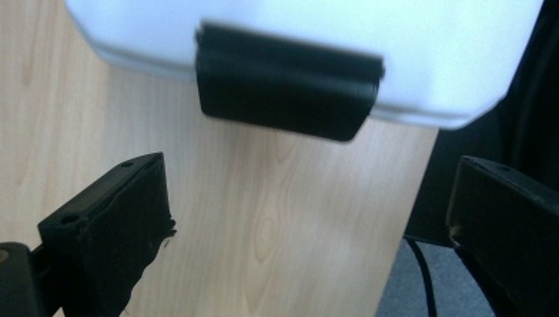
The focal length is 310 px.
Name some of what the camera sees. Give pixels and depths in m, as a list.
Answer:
- box (305,29): 0.114 m

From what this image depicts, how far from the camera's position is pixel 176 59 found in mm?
117

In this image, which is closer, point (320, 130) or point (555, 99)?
point (320, 130)

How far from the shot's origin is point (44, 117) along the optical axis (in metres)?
0.268

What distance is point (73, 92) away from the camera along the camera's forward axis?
0.262 metres

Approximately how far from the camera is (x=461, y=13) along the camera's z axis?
0.114 meters

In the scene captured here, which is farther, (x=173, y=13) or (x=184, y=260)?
(x=184, y=260)

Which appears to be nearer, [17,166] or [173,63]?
[173,63]

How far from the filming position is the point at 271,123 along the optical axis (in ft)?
0.438

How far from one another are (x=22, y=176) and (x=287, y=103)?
0.288 metres

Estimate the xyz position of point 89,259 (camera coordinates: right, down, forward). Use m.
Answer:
(-0.038, 0.020, 0.061)

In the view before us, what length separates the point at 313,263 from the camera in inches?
11.74

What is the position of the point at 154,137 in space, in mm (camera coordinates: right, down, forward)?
(-110, -18, 271)

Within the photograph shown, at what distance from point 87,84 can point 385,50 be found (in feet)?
0.821

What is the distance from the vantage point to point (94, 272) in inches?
2.47

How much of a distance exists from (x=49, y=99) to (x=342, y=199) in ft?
0.890

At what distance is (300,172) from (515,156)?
218 mm

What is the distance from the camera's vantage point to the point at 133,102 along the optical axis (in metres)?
0.264
